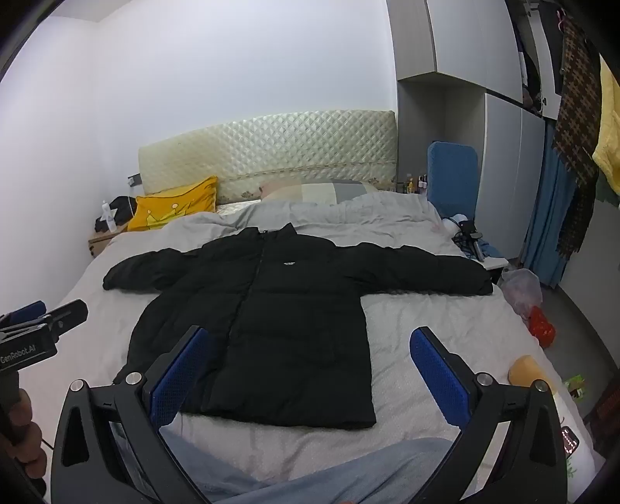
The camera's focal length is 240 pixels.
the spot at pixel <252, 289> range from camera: 24.6 inches
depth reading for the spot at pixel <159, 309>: 21.5 inches
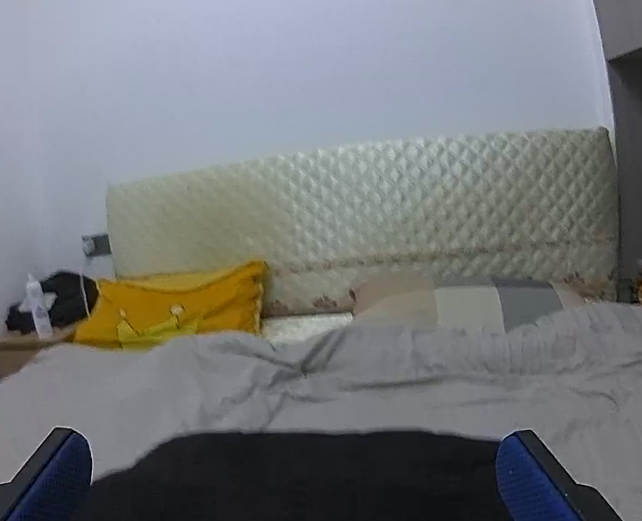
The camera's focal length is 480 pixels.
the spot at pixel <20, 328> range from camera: 62.1 inches
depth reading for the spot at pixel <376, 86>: 59.1 inches
